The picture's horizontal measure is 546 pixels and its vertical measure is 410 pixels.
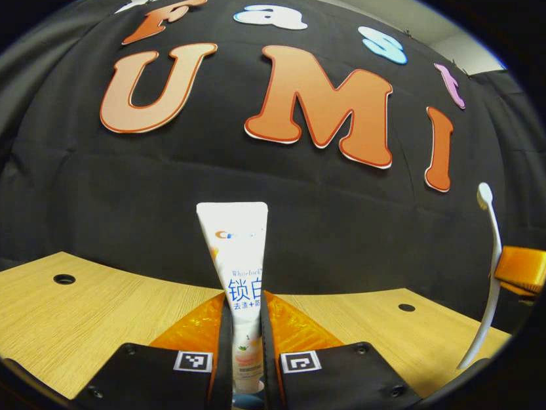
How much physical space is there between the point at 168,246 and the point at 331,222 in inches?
16.38

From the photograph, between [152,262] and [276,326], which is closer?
[276,326]

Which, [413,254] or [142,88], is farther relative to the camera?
[413,254]

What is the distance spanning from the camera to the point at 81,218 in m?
0.401

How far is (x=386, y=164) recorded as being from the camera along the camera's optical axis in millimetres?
534

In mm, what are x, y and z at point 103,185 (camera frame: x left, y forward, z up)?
(434, 409, 62)

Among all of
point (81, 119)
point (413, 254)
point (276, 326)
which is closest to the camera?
point (276, 326)

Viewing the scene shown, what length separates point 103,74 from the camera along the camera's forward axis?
374mm

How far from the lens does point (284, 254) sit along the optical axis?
19.95 inches

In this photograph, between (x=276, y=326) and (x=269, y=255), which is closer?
(x=276, y=326)

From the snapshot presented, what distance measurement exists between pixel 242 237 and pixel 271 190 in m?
0.381

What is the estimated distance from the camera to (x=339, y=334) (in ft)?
1.184

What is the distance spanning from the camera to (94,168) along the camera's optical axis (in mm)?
400

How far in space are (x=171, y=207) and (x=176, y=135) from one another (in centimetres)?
19.7

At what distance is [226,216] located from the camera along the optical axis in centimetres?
10.7

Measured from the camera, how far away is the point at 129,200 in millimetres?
428

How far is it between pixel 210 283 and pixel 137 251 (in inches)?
8.29

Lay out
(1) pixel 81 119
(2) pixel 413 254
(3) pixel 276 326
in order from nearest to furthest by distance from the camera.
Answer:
(3) pixel 276 326 → (1) pixel 81 119 → (2) pixel 413 254

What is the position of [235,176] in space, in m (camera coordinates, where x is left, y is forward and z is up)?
(0.084, 0.468, 0.075)

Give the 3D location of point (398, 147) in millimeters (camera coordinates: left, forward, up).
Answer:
(-396, 545, 199)

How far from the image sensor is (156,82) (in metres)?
0.409

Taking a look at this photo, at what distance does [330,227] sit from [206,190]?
323 mm

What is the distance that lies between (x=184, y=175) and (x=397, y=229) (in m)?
0.625
